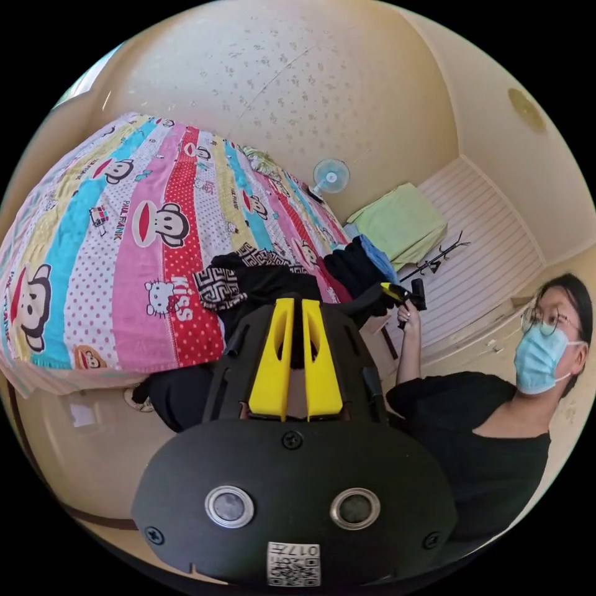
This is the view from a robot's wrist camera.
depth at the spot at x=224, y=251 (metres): 0.498
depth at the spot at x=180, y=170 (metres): 0.503
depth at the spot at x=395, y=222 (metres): 2.087
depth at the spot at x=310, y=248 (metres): 0.932
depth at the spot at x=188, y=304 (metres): 0.335
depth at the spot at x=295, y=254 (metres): 0.801
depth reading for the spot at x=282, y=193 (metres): 1.101
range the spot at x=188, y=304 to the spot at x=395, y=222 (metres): 2.594
